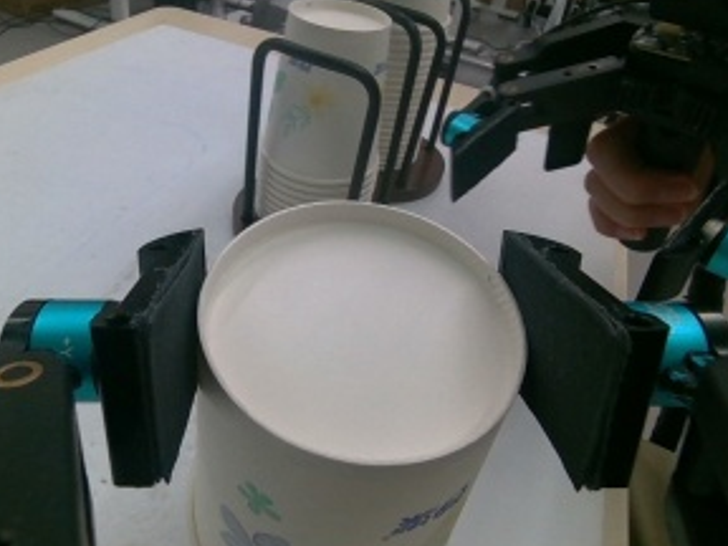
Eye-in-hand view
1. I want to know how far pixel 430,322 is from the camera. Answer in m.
0.097m
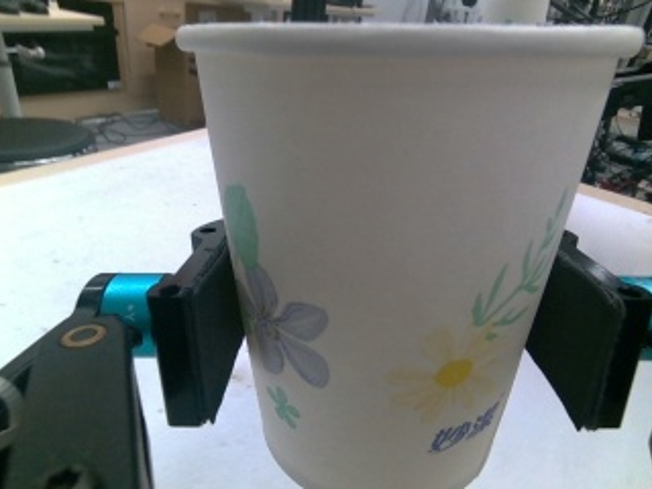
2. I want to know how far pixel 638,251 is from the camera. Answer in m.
0.415m
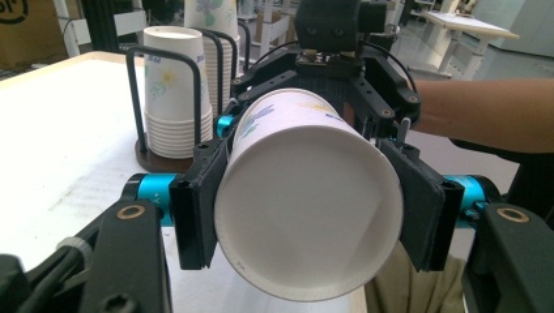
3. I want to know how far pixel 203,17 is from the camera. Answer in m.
0.323m
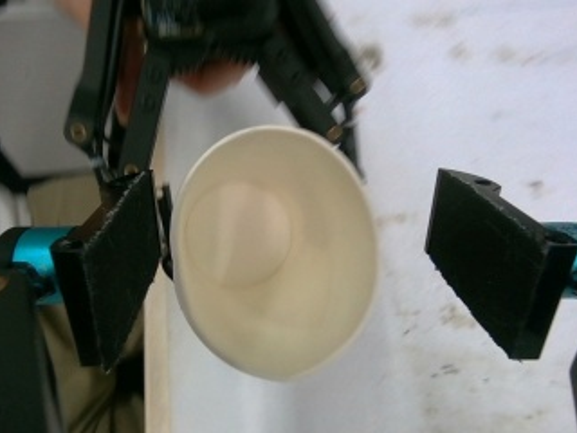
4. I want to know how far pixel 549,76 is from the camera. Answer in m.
0.329m
